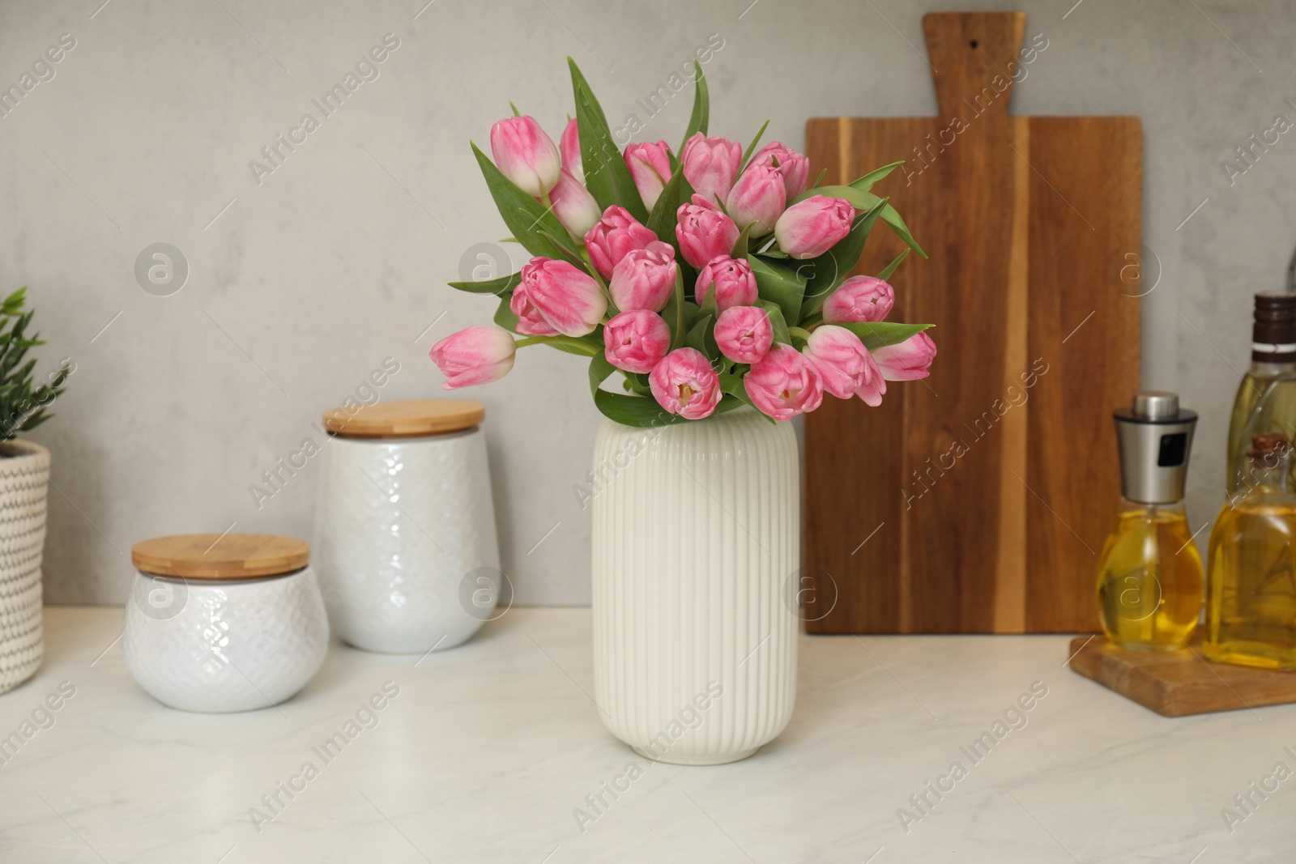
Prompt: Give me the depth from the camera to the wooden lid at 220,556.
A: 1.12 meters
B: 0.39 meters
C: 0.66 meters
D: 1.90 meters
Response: A

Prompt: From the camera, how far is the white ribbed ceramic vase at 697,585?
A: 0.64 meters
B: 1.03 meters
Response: B

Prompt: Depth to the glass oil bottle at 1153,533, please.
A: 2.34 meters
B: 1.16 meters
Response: B

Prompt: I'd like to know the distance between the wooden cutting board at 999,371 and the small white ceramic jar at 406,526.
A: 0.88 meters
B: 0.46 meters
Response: B

